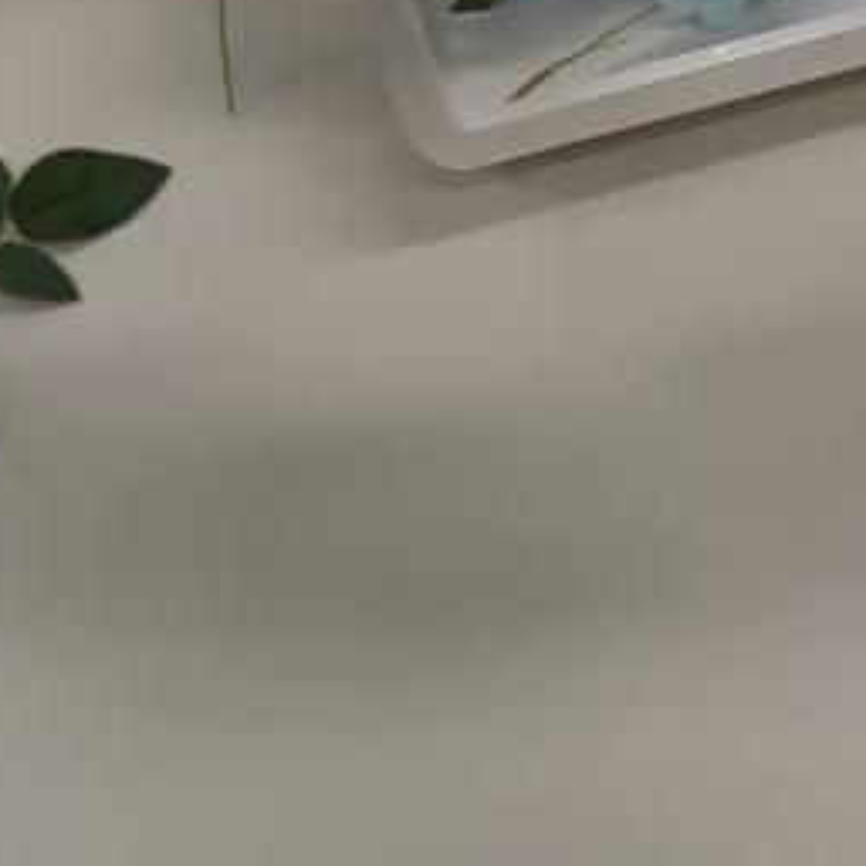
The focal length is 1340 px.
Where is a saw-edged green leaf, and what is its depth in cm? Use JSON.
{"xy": [76, 194], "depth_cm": 62.2}
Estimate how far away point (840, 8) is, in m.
0.638
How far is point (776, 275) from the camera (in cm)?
56.9
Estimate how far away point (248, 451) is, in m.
0.544
